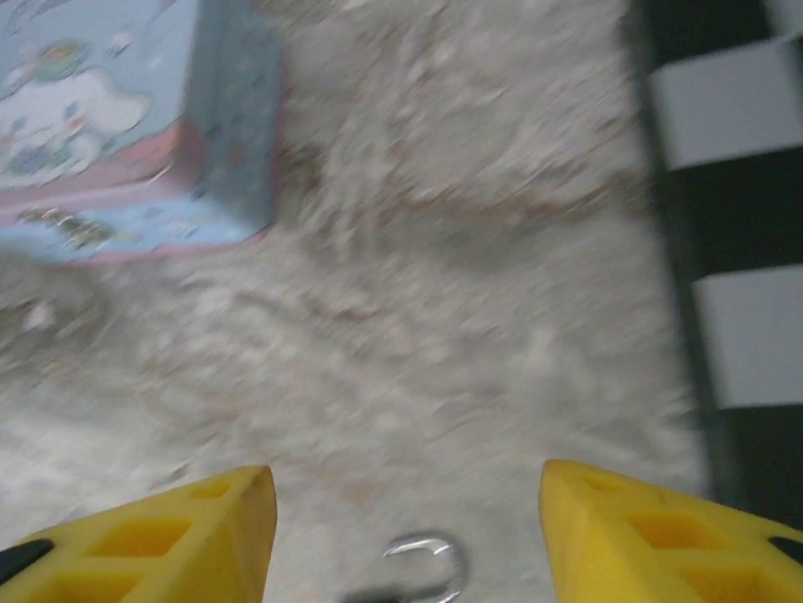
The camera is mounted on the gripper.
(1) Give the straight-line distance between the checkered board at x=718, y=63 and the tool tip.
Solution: The gap is 17.7 centimetres.
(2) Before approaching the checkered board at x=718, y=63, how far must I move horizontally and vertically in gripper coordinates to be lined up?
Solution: Move the gripper 10.8 centimetres to the right and 7.3 centimetres up.
